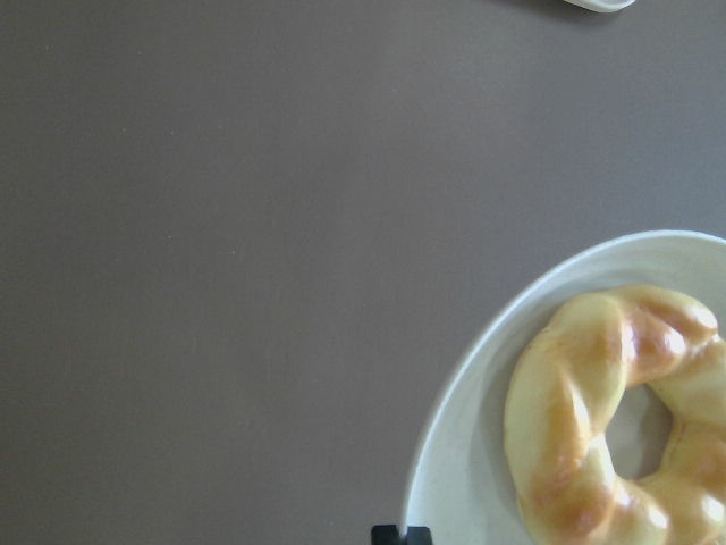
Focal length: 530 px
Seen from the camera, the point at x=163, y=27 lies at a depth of 29.9 centimeters.
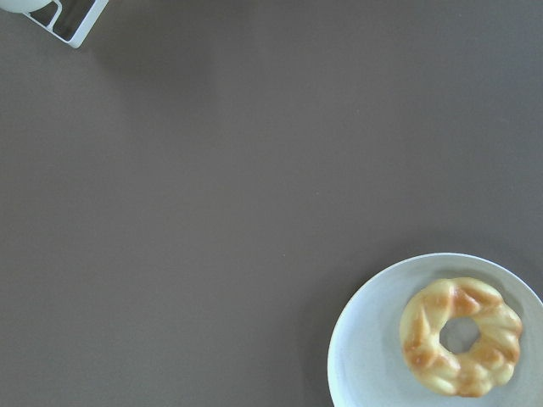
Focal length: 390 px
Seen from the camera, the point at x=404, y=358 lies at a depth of 35.0 centimeters.
